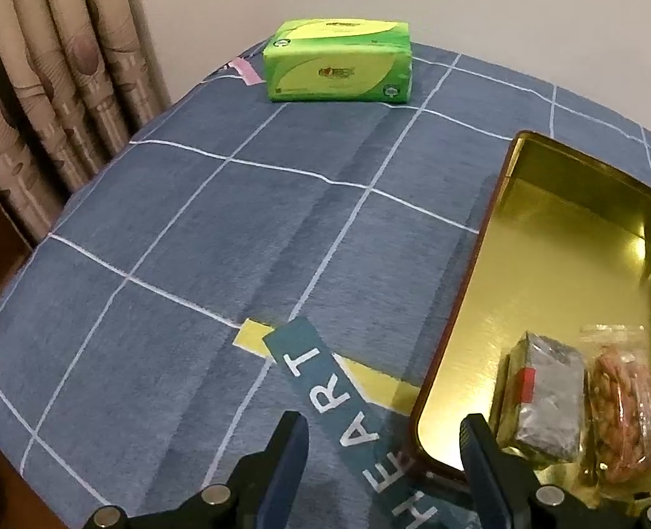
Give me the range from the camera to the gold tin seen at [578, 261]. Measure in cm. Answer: It's roughly 22.3 cm from the lens.
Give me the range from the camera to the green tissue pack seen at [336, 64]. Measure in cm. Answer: It's roughly 31.1 cm from the lens.
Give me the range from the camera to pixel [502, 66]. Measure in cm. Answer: It's roughly 40.4 cm from the lens.
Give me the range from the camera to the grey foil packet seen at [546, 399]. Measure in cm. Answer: It's roughly 14.7 cm from the lens.
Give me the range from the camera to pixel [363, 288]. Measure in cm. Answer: It's roughly 21.8 cm from the lens.
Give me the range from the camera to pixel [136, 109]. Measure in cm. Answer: It's roughly 69.5 cm from the lens.
